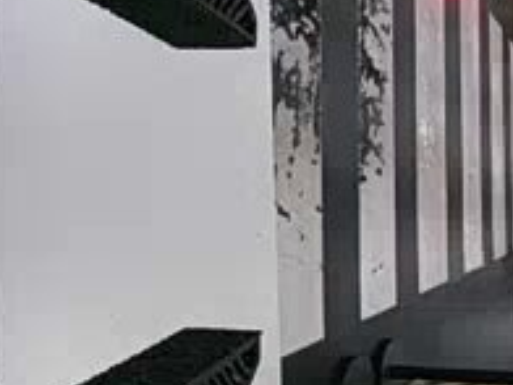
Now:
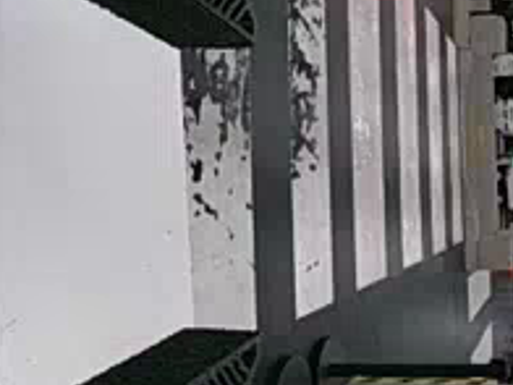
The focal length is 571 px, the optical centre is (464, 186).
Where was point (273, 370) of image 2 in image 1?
[337, 370]
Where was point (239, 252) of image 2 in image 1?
[309, 253]
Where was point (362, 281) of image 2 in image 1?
[425, 285]
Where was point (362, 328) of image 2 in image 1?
[424, 332]
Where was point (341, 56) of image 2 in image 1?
[407, 62]
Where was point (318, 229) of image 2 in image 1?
[382, 232]
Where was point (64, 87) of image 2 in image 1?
[169, 95]
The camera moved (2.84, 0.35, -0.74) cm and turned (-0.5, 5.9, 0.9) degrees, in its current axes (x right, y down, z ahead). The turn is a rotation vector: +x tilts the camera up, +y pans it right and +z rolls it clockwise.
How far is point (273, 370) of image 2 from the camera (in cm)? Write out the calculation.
Same point in image 1: (337, 370)
Lens distortion: small
With the camera's turn undone = (337, 370) rotated by (0.5, -5.9, -0.9) degrees = (277, 372)
Parallax in x = 277 - 273 = 4 px, too small to triangulate
Depth by eye: about 228.6 cm
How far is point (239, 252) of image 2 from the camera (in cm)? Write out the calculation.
Same point in image 1: (309, 253)
Lens distortion: small
With the camera's turn undone = (309, 253) rotated by (0.5, -5.9, -0.9) degrees = (245, 253)
Parallax in x = 245 - 239 = 6 px, too small to triangulate
Depth by eye: about 207.6 cm
